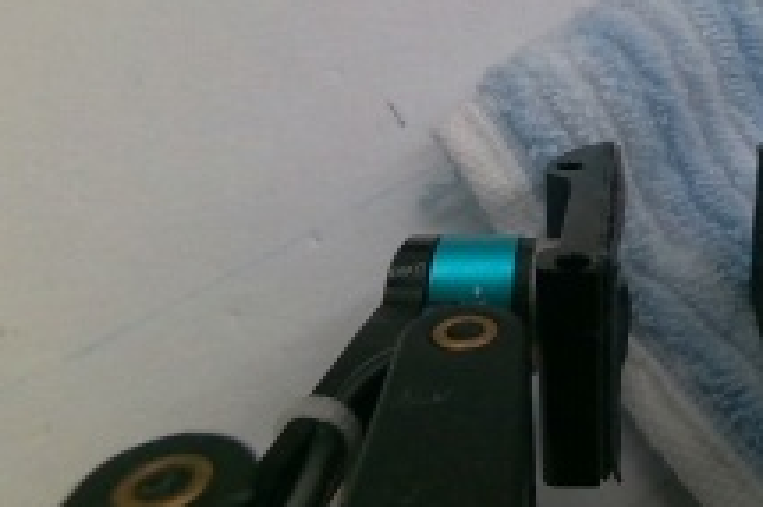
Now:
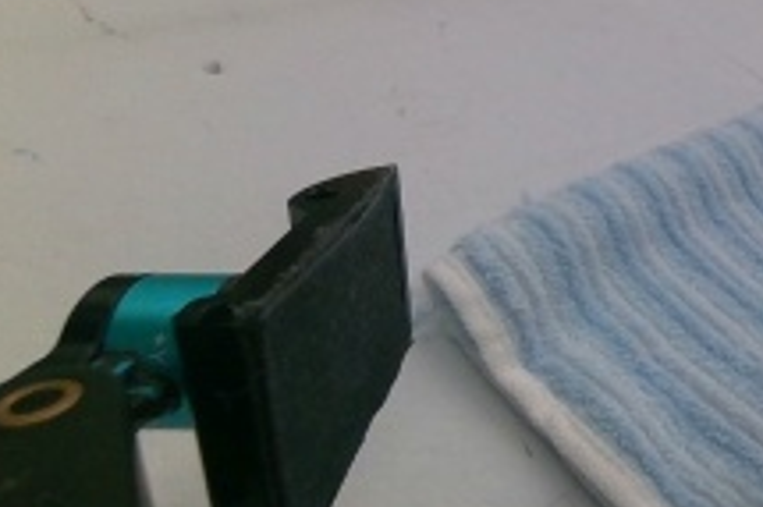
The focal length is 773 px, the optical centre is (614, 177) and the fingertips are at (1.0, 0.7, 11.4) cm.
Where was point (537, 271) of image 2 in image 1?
[614, 134]
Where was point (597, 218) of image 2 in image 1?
[720, 23]
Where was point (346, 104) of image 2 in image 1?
out of view
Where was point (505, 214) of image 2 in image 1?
[568, 24]
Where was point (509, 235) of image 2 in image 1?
[570, 70]
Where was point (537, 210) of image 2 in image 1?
[621, 15]
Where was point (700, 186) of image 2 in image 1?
out of view
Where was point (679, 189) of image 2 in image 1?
out of view
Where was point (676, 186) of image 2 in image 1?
out of view
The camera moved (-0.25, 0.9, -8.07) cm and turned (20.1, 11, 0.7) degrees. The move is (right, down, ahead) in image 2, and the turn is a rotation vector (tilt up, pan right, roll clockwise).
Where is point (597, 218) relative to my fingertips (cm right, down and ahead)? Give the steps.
Match in image 1: (720, 23)
Lens distortion: small
Without the rotation = (720, 23) rotated by (-20.1, -11, -0.7) degrees = (569, 298)
Disparity in y = 298 - 218 = 80 px
Pixels from centre = 298 - 177 = 121 px
Depth = (focal length × move down - pixels from centre × move ahead) / disparity = (773 × 0.9 - 121 × (-8.07)) / 80 = (695.7 - (-976.47)) / 80 = 1672.17 / 80 = 20.9 cm
Right of the camera = (x - centre x) × depth / focal length = (597 - 614) × 20.9 / 773 = -0.5 cm
Down from the camera = (y - centre y) × depth / focal length = (218 - 177) × 20.9 / 773 = 1.1 cm
From the fingertips = (right, down, depth) - fingertips = (-0.5, 1.1, 20.9) - (1.0, 0.7, 11.4) = (-1.5, 0.4, 9.5) cm
Between the fingers? no
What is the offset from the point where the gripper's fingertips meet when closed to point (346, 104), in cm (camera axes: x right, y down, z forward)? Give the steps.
Match in image 1: out of view, so can't triangulate
Estimated depth ≈ 24.2 cm
Right of the camera = (x - centre x) × depth / focal length = (346 - 614) × 24.2 / 773 = -8.4 cm
Down from the camera = (y - centre y) × depth / focal length = (104 - 177) × 24.2 / 773 = -2.3 cm
From the fingertips = (right, down, depth) - fingertips = (-8.4, -2.3, 24.2) - (1.0, 0.7, 11.4) = (-9.4, -3.0, 12.8) cm
Between the fingers? no
